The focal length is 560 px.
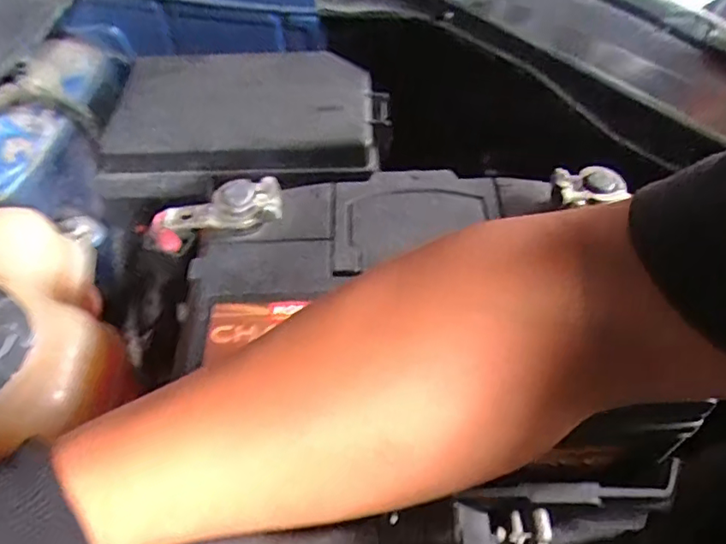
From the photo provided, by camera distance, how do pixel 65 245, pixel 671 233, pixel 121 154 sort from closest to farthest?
pixel 671 233
pixel 65 245
pixel 121 154

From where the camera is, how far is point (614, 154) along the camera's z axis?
17.27 inches

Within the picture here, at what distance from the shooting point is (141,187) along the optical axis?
0.429 meters

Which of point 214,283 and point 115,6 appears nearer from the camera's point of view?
point 214,283

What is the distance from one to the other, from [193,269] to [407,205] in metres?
0.130

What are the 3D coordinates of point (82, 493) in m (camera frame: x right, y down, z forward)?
(-0.093, 0.074, 0.186)

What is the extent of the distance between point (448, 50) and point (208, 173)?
25.1cm

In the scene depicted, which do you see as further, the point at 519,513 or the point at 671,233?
the point at 519,513

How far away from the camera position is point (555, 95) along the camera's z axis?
0.447 meters

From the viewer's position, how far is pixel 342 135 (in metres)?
0.425

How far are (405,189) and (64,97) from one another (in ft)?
1.007

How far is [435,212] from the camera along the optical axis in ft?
1.103

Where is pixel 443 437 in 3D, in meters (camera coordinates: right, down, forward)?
(0.028, 0.058, 0.197)

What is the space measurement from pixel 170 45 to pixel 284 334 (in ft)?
1.305

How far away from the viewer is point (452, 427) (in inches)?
7.74

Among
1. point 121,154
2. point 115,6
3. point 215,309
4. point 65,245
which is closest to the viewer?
point 215,309

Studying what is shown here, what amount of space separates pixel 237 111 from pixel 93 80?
0.144 metres

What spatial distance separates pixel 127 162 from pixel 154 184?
2.6cm

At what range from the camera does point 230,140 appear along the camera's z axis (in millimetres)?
420

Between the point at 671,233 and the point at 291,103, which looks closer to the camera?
the point at 671,233

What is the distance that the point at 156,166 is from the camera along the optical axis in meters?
0.429

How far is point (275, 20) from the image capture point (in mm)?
495

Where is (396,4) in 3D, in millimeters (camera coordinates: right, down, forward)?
(33, -259, 543)
